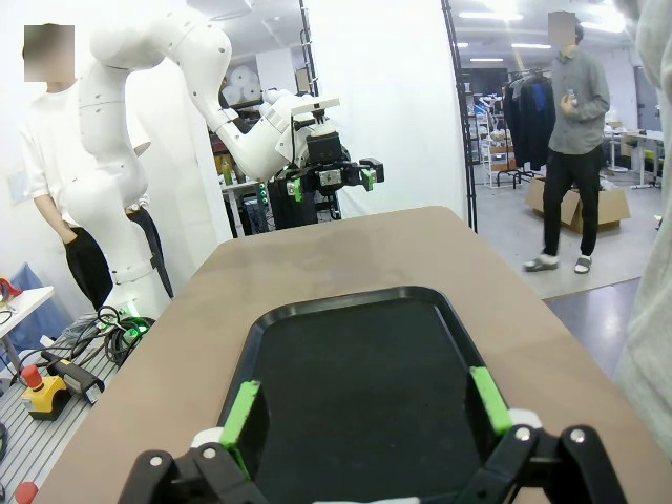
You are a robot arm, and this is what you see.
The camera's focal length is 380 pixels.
Q: For the spot at (338,323) and the spot at (573,194), which is farther from the camera?
A: The farther one is the spot at (573,194).
Q: Estimate the camera's range to the spot at (30,296). I need it in inches. A rough figure will do.
A: About 36 inches from the camera.
Q: Of the spot at (356,197) and the spot at (416,449), which is a longer way from the camera?
A: The spot at (356,197).
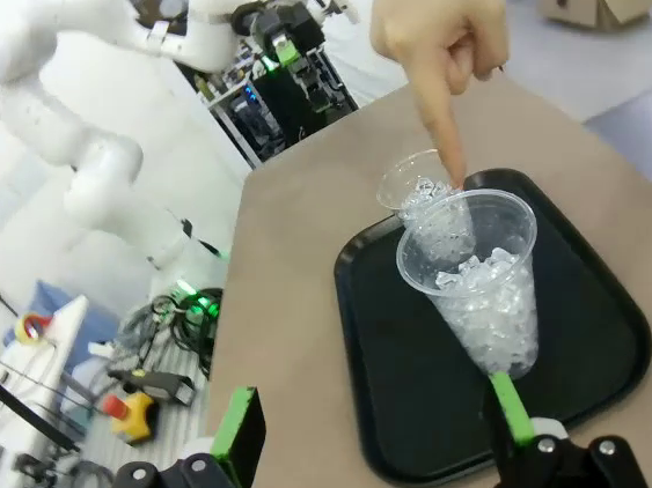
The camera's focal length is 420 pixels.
Q: For the spot at (71,485) and the spot at (145,183), which is farther from the camera?
A: The farther one is the spot at (145,183).
Q: Estimate the camera's range to the spot at (536,79). I need it in inches. A rough figure will do.
A: About 94 inches from the camera.
Q: Of the spot at (185,337) and the spot at (422,261), which is a longer way from the camera?
A: The spot at (185,337).
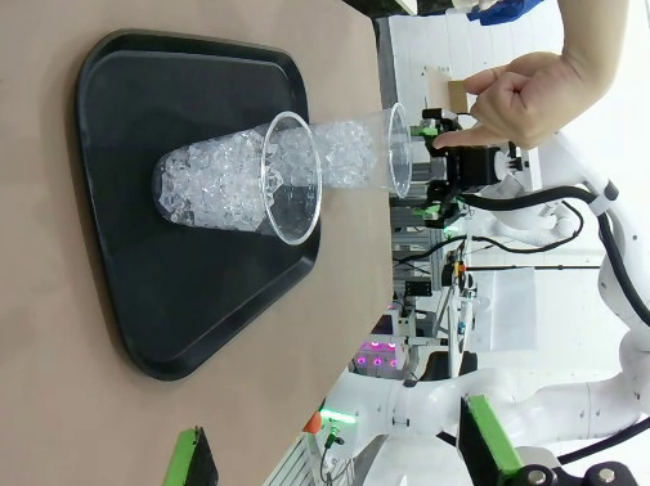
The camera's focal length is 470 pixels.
Q: For the spot at (578,374) and the spot at (90,113), which is farther from the camera?
A: The farther one is the spot at (578,374).
Q: Estimate the camera's range to the spot at (19,62). I need it in inches. A rough figure will do.
A: About 9 inches from the camera.
Q: Of the spot at (339,307) and the spot at (301,89), which is a longer way from the camera?
A: The spot at (339,307).
